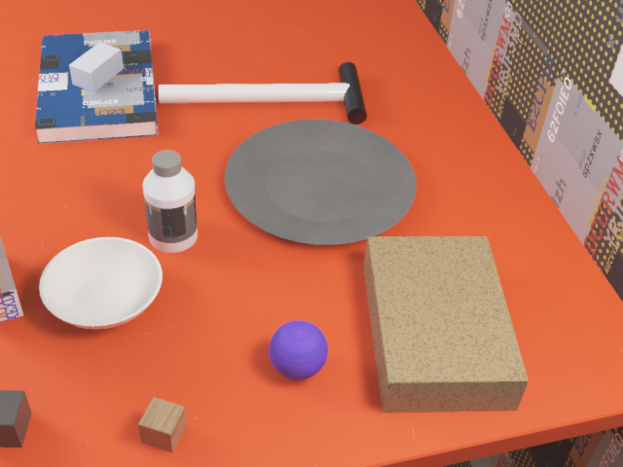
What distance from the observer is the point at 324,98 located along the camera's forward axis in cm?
115.0

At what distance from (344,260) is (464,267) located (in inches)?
5.56

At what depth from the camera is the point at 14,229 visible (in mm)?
959

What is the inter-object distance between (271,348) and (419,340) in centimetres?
14.2

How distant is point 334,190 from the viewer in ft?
3.374

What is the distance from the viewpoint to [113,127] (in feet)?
3.525

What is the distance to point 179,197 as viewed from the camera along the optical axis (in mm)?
893

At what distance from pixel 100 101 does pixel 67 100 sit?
43 millimetres

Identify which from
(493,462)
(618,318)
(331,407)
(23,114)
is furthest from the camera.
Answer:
(493,462)

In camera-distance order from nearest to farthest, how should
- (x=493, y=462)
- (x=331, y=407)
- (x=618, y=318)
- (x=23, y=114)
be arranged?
(x=331, y=407)
(x=618, y=318)
(x=23, y=114)
(x=493, y=462)

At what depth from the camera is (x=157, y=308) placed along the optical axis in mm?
886

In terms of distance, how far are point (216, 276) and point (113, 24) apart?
546 mm

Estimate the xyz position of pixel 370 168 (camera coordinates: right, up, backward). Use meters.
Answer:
(0.074, 0.081, -1.059)

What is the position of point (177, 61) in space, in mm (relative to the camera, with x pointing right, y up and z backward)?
(-193, 248, -1217)

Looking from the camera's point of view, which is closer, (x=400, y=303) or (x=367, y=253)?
(x=400, y=303)

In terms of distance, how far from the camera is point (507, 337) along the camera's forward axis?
818 millimetres

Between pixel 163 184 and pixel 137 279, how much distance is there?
0.107 meters

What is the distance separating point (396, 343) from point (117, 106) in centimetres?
51.7

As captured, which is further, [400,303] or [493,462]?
[493,462]

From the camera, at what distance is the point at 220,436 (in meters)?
0.781

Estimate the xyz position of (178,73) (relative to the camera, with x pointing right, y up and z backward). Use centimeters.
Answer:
(-18.8, 22.7, -119.6)

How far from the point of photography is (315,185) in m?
1.033

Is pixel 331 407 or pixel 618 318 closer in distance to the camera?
pixel 331 407
